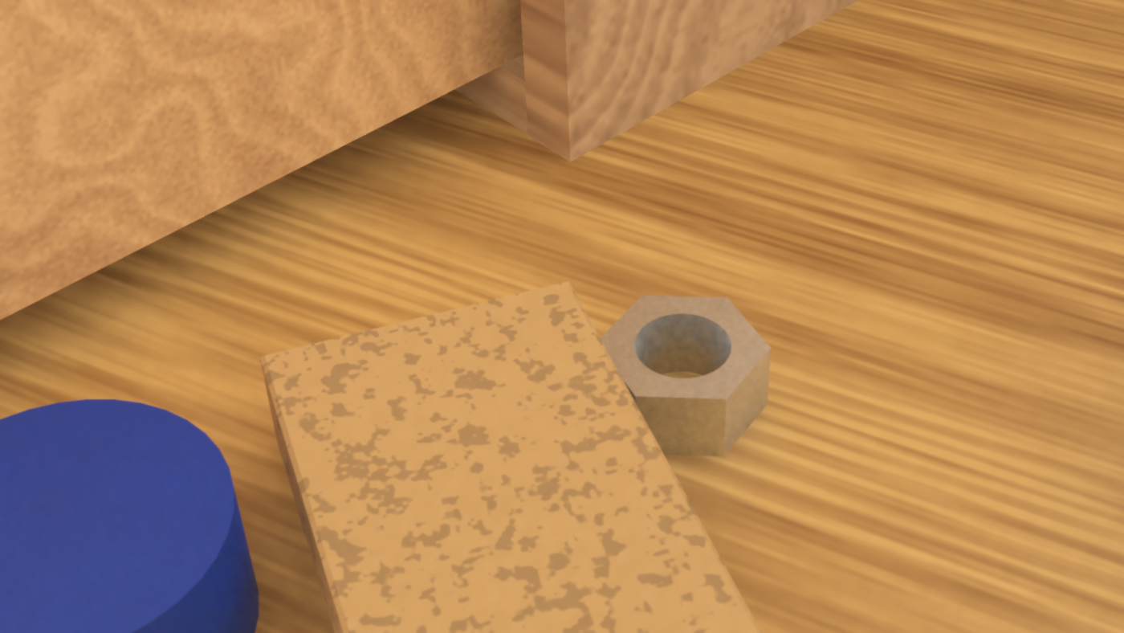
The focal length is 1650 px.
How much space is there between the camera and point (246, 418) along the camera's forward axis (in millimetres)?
289

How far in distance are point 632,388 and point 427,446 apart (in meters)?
0.038

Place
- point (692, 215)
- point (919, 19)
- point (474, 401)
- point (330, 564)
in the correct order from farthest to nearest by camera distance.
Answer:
point (919, 19), point (692, 215), point (474, 401), point (330, 564)

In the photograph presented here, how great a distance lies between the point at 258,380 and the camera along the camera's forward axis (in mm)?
296

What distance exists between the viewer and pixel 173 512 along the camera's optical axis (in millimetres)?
240

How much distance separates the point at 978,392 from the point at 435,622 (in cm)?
11.2

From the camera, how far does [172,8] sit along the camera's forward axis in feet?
0.932

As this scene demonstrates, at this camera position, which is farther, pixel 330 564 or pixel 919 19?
pixel 919 19

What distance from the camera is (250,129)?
309mm

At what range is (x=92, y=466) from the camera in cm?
24.7

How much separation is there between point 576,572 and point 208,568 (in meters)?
0.052

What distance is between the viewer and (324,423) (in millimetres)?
257

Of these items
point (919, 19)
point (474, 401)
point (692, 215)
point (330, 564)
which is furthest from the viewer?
point (919, 19)

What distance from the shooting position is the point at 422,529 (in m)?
0.239

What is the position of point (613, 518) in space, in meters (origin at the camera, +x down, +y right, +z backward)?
(0.029, 0.008, -0.240)

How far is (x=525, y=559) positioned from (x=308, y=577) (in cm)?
4.4

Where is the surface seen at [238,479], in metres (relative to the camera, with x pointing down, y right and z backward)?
(0.027, -0.054, -0.277)

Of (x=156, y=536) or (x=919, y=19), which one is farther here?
(x=919, y=19)

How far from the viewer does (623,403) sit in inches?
10.15

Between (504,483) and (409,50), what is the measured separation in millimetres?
115

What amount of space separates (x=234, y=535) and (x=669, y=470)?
0.065 meters

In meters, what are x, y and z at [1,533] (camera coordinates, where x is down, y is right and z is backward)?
(0.031, -0.081, -0.238)
